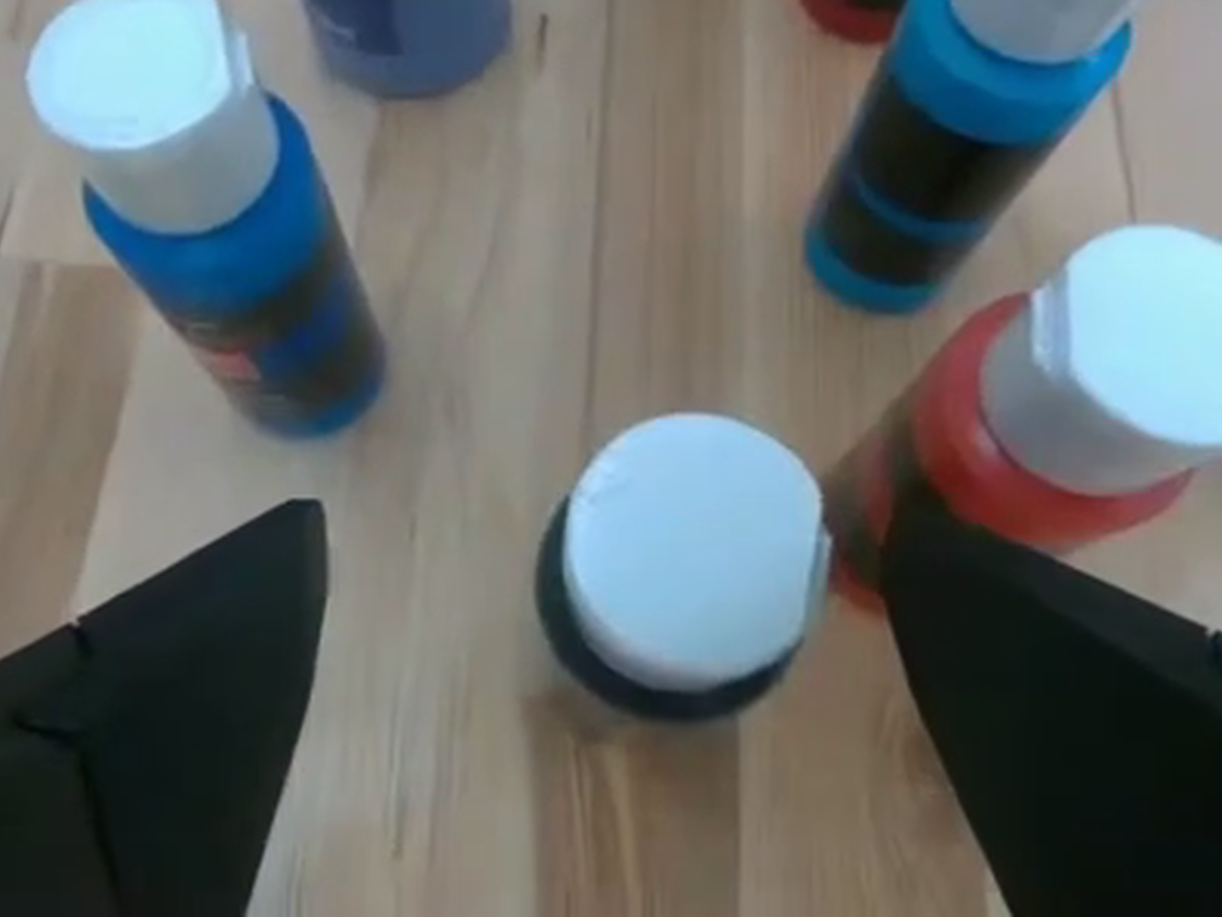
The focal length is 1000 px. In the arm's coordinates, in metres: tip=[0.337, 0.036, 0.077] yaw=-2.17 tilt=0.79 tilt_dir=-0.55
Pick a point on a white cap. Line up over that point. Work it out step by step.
White cap: at (687, 564)
Spot straight below the gripper: (631, 547)
Offset right in the picture: about 0.006 m
Offset up in the picture: about -0.003 m
Picture right, in the arm's axes = (cos(yaw), sin(yaw)) = (cos(-2.17), sin(-2.17)) = (-0.564, -0.826)
Picture up, in the arm's axes = (-sin(yaw), cos(yaw)) = (0.826, -0.564)
Move = offset right * picture right + offset up * picture up = 0.006 * (-0.564, -0.826) + (-0.003) * (0.826, -0.564) = (-0.006, -0.003) m
New position = tip + move = (0.337, 0.036) + (-0.006, -0.003) = (0.331, 0.033) m
Distance to move = sqrt((-0.006)^2 + (-0.003)^2) = 0.007 m
Already lined up (within 0.02 m)? 0.007 < 0.02, so yes
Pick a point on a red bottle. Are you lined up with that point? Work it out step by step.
Red bottle: at (1072, 410)
Spot straight below the gripper: (631, 547)
Offset right in the picture: about 0.050 m
Offset up in the picture: about 0.014 m
Picture right, in the arm's axes = (cos(yaw), sin(yaw)) = (cos(-2.17), sin(-2.17)) = (-0.564, -0.826)
Picture up, in the arm's axes = (-sin(yaw), cos(yaw)) = (0.826, -0.564)
Move = offset right * picture right + offset up * picture up = 0.050 * (-0.564, -0.826) + 0.014 * (0.826, -0.564) = (-0.017, -0.049) m
New position = tip + move = (0.337, 0.036) + (-0.017, -0.049) = (0.320, -0.013) m
Distance to move = sqrt((-0.017)^2 + (-0.049)^2) = 0.052 m
Lined up (within 0.02 m)? 0.052 >= 0.02, so no
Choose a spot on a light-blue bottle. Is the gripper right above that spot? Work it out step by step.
Light-blue bottle: at (995, 56)
Spot straight below the gripper: (631, 547)
Offset right in the picture: about 0.057 m
Offset up in the picture: about 0.076 m
Picture right, in the arm's axes = (cos(yaw), sin(yaw)) = (cos(-2.17), sin(-2.17)) = (-0.564, -0.826)
Picture up, in the arm's axes = (-sin(yaw), cos(yaw)) = (0.826, -0.564)
Move = offset right * picture right + offset up * picture up = 0.057 * (-0.564, -0.826) + 0.076 * (0.826, -0.564) = (0.031, -0.090) m
New position = tip + move = (0.337, 0.036) + (0.031, -0.090) = (0.368, -0.054) m
Distance to move = sqrt(0.031^2 + (-0.090)^2) = 0.095 m
Lined up (within 0.02 m)? 0.095 >= 0.02, so no
